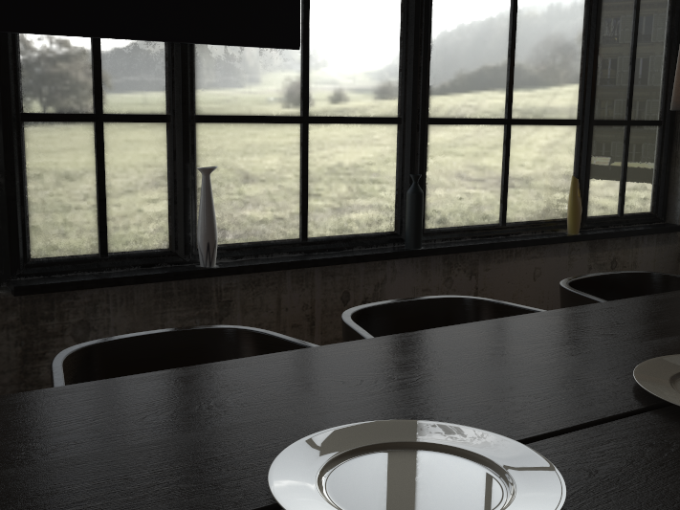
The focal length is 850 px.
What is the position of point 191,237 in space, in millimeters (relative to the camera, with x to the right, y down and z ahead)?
(-611, -71, 3523)

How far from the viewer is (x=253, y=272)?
11.7ft

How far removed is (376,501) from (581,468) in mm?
423

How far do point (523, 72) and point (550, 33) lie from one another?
0.88 feet

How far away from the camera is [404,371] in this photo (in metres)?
2.17

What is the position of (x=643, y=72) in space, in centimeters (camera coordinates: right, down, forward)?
(173, -104, 480)

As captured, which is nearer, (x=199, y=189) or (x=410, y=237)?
(x=199, y=189)

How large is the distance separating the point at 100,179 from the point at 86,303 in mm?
482

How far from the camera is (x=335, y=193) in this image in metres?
3.87

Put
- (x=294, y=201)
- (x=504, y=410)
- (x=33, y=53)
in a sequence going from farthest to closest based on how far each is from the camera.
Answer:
(x=294, y=201) > (x=33, y=53) > (x=504, y=410)

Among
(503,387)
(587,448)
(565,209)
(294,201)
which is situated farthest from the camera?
(565,209)

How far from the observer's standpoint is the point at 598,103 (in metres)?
4.66

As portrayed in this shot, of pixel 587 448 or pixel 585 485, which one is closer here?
pixel 585 485

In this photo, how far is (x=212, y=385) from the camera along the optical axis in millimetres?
2048

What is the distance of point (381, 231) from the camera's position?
404cm

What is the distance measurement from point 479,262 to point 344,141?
967 millimetres

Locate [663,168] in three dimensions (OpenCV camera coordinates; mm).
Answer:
(1925, -513, 4992)

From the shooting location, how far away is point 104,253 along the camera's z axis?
11.0ft

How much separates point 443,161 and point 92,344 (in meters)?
2.24

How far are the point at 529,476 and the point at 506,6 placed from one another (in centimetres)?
319

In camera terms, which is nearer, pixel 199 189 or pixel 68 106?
pixel 68 106

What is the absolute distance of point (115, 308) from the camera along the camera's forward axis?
3.33 m

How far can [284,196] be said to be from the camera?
12.3 feet
